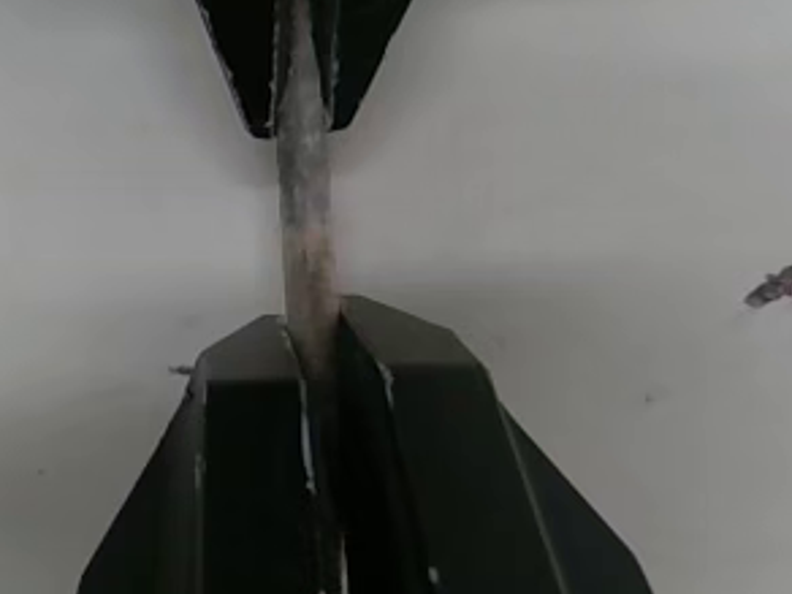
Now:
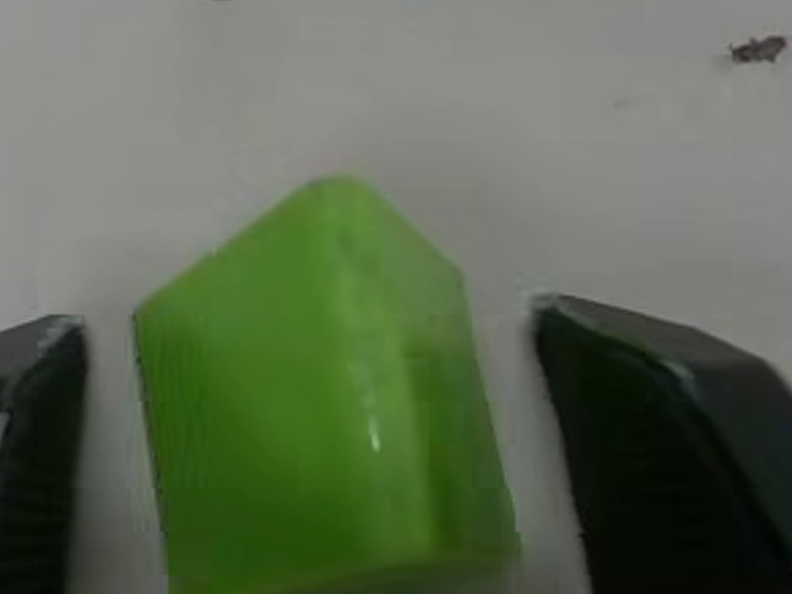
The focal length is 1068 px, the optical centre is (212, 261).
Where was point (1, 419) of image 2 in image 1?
on the gripper
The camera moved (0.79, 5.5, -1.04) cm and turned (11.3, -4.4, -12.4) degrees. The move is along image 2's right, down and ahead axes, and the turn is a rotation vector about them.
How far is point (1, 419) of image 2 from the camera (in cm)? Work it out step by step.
Same point in image 1: it moves with the camera, so can't triangulate
Depth ≈ 7.3 cm
